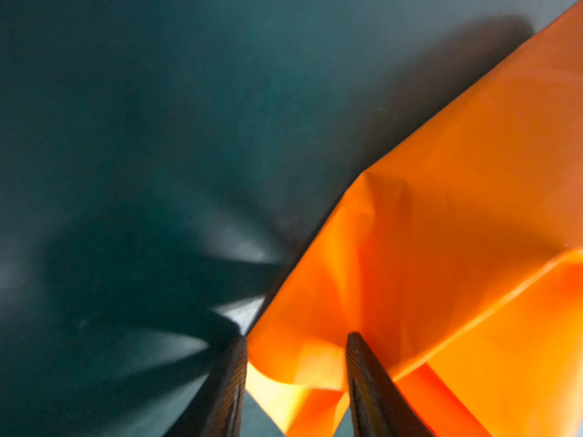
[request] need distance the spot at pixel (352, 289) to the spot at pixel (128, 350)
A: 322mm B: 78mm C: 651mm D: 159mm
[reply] B
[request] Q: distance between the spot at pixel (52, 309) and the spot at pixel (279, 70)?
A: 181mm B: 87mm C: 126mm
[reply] B
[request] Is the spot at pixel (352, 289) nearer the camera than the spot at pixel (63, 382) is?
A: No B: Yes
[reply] A
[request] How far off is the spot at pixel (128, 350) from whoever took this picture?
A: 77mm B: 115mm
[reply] A
